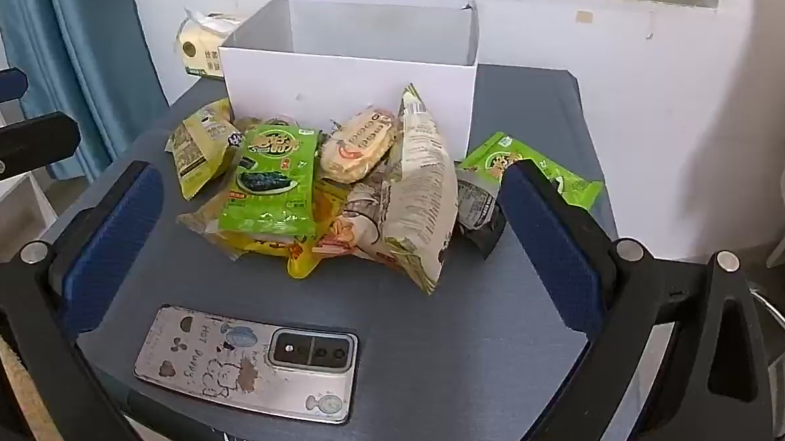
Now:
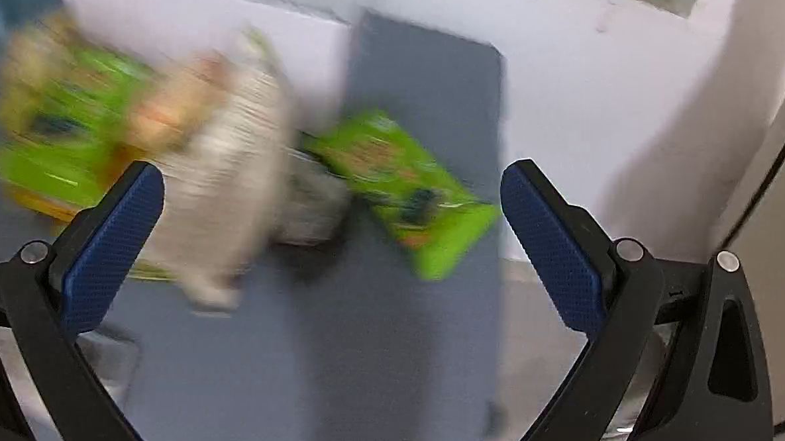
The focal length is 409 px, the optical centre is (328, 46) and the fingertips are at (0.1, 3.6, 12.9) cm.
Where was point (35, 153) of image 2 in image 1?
[248, 203]
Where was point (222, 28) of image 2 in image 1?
[369, 88]
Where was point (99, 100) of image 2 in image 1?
[285, 155]
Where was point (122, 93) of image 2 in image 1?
[304, 146]
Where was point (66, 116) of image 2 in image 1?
[263, 171]
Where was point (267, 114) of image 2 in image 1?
[439, 142]
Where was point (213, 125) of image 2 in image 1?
[404, 154]
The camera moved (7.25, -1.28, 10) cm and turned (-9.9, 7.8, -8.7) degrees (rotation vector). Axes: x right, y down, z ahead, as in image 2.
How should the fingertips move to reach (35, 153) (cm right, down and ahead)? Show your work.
In image 1: (248, 203)
Lens distortion: too large to triangulate
Depth ≈ 21.4 cm
Right of the camera ≈ -19.5 cm
Down from the camera ≈ 7.1 cm
Offset = (right, down, depth) − fingertips = (-19.5, 7.1, 21.4) − (0.1, 3.6, 12.9) = (-19.6, 3.5, 8.5) cm
Is that point where the fingertips would close? no
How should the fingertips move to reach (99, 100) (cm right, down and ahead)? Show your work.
In image 1: (285, 155)
Lens distortion: too large to triangulate
Depth ≈ 26.6 cm
Right of the camera ≈ -16.9 cm
Down from the camera ≈ 4.0 cm
Offset = (right, down, depth) − fingertips = (-16.9, 4.0, 26.6) − (0.1, 3.6, 12.9) = (-17.0, 0.4, 13.7) cm
Is that point where the fingertips would close? no
